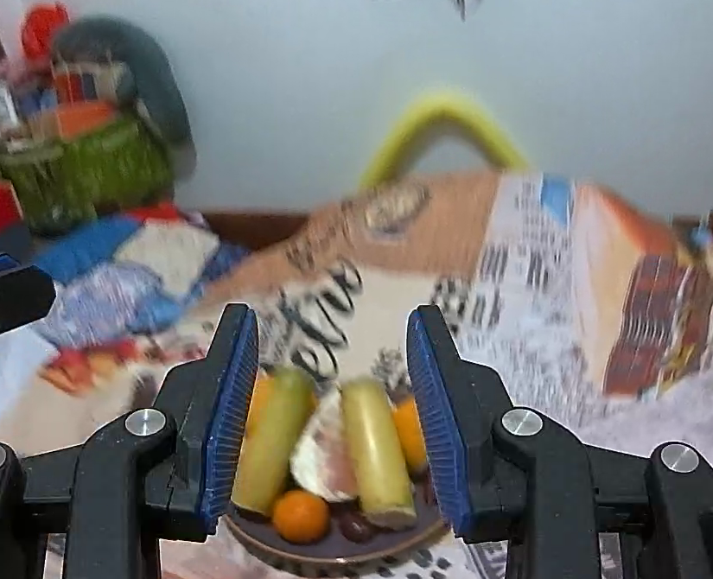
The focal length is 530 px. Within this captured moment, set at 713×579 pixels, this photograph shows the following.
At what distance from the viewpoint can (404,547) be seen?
0.320 meters

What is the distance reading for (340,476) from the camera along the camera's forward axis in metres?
0.364

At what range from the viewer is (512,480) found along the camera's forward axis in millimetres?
78

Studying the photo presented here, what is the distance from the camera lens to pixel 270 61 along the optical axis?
1542 mm

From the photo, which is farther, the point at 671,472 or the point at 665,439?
the point at 665,439

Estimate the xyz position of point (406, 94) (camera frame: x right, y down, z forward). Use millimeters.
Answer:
(151, -563, 1483)

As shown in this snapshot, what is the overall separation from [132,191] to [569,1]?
1481mm

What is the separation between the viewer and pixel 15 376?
0.723 meters

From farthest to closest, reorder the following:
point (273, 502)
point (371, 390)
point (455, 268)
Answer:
1. point (455, 268)
2. point (371, 390)
3. point (273, 502)

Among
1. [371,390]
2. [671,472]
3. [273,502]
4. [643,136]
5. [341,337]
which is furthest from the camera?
[643,136]

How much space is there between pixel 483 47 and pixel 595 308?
1.046 meters

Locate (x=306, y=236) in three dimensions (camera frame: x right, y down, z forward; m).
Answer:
(-0.075, -0.080, 0.802)

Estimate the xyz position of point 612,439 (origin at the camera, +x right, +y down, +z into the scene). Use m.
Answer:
(0.204, 0.128, 0.386)

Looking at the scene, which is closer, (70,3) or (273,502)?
(273,502)

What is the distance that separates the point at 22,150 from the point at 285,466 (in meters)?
1.619

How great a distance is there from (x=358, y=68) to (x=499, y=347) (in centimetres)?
119.0

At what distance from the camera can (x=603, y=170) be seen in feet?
4.683

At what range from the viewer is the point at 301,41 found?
1481mm

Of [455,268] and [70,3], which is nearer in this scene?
[455,268]

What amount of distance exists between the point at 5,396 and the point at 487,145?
1.353 m

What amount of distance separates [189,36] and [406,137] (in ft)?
2.640

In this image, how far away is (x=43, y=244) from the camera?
1.143m

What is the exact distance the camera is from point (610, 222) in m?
0.657
